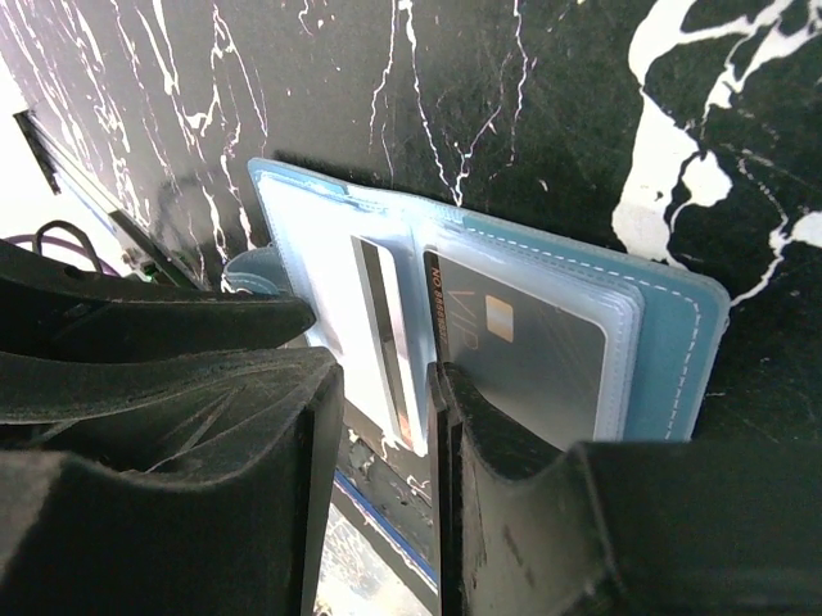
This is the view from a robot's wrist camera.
1. Can you confirm the black credit card at 532,356 lies to the right of the end effector? (yes/no)
yes
2. What distance is the black credit card at 532,356 from the camera at (cm)?
11.8
